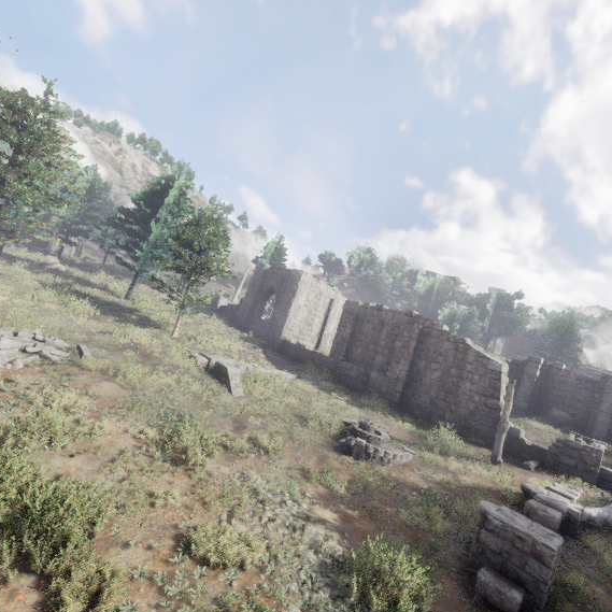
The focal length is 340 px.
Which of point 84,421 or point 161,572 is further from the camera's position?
point 84,421

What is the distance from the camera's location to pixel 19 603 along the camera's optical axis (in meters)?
5.09

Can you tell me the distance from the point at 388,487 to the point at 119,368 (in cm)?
1021

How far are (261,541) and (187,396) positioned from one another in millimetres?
7263

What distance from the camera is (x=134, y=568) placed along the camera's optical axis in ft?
20.0

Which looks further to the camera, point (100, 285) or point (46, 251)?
point (46, 251)

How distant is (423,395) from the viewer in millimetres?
19668

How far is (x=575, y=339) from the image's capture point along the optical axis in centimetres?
3519

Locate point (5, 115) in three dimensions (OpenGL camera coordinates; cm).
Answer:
(-1454, 922, -1744)

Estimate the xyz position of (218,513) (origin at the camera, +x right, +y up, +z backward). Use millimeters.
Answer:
(-1982, -4785, -7948)

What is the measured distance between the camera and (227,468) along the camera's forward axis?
32.4 ft

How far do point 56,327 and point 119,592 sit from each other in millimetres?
13321

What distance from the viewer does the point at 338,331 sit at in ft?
81.7

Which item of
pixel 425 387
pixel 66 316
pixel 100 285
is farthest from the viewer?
pixel 100 285

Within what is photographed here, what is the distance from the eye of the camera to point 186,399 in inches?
518

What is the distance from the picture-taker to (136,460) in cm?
901

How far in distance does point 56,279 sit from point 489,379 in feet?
96.2

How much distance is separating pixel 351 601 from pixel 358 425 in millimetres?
8856

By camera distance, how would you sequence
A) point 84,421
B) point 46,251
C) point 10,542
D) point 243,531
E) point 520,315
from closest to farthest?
1. point 10,542
2. point 243,531
3. point 84,421
4. point 46,251
5. point 520,315

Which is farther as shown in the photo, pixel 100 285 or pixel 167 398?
pixel 100 285

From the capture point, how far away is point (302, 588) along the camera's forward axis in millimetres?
6435

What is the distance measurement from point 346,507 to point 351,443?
3.22 meters

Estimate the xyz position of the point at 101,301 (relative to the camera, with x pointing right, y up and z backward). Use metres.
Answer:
(-13.65, 0.24, -23.68)
